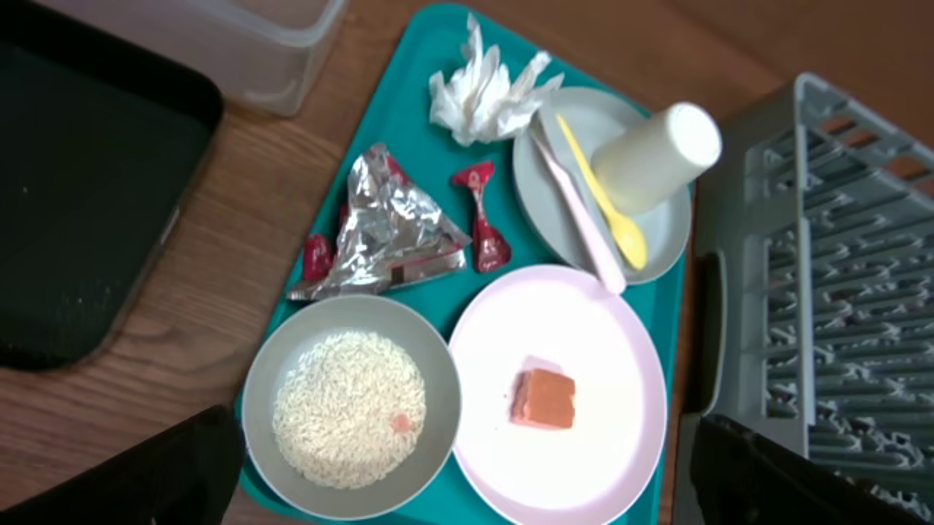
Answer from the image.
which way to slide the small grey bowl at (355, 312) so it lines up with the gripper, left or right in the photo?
right
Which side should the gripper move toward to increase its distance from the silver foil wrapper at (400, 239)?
right
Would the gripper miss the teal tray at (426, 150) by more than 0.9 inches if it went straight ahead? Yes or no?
yes
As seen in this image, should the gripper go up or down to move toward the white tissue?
up
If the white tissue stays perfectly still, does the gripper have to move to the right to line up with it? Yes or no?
yes
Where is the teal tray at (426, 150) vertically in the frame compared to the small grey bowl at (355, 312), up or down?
up
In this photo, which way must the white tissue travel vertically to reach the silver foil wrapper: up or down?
down
